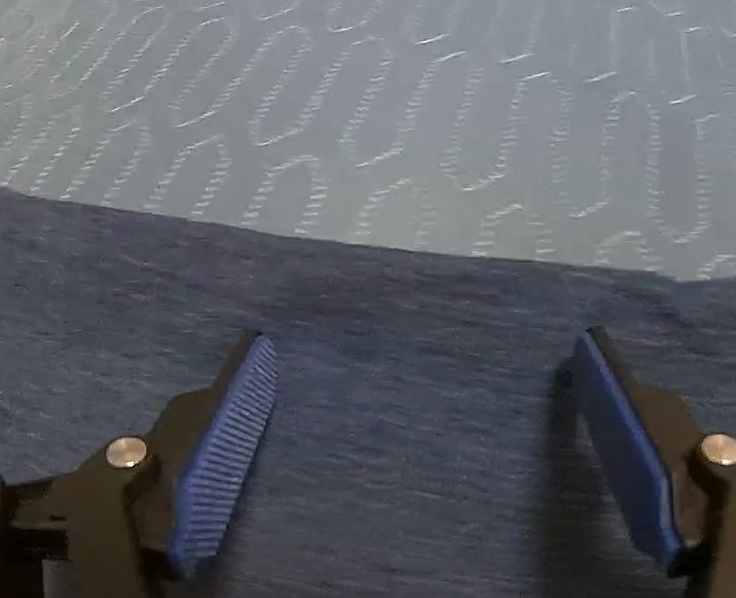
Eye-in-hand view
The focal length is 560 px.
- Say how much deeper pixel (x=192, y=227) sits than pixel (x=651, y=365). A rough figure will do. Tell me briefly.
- The range offset of pixel (x=192, y=227) beyond pixel (x=651, y=365) is 29 mm.
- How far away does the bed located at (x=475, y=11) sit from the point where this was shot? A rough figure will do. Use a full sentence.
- The bed located at (x=475, y=11) appears at a camera distance of 226 mm.
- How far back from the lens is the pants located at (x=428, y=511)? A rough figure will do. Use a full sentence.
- As far as I can tell, the pants located at (x=428, y=511) are 138 mm from the camera.
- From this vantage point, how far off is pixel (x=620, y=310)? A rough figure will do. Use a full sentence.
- From where the picture was taken, pixel (x=620, y=310) is about 158 mm away.
